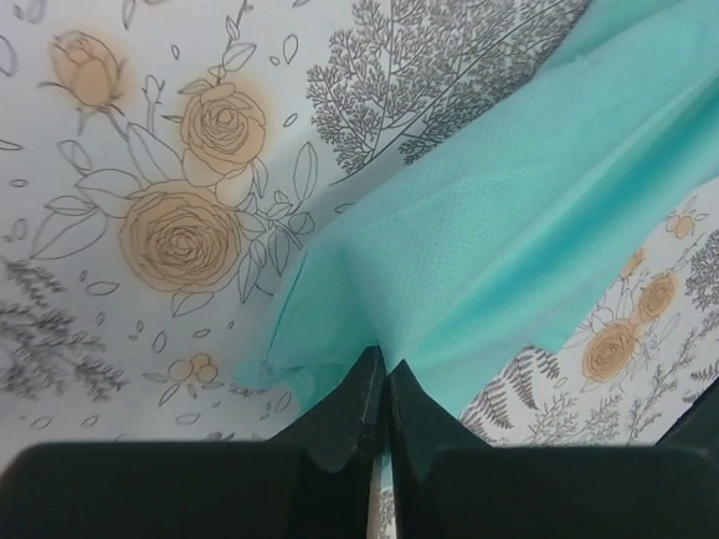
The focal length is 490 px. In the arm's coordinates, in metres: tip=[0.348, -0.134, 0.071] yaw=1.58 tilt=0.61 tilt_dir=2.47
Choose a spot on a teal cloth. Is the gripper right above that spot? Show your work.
Teal cloth: pixel (478, 257)
Spot straight below the gripper: (360, 333)
Error right in the picture: about 0.039 m
Error up in the picture: about 0.025 m
Picture right, in the arm's axes = (cos(yaw), sin(yaw)) = (cos(1.58), sin(1.58)) = (-0.009, 1.000)
Picture up, in the arm's axes = (-sin(yaw), cos(yaw)) = (-1.000, -0.009)
Move = error right * picture right + error up * picture up = 0.039 * (-0.009, 1.000) + 0.025 * (-1.000, -0.009) = (-0.025, 0.039) m
New position = tip + move = (0.348, -0.134) + (-0.025, 0.039) = (0.323, -0.095) m
Distance to move = sqrt((-0.025)^2 + 0.039^2) = 0.046 m
Lined up (within 0.02 m)? 0.046 >= 0.02, so no
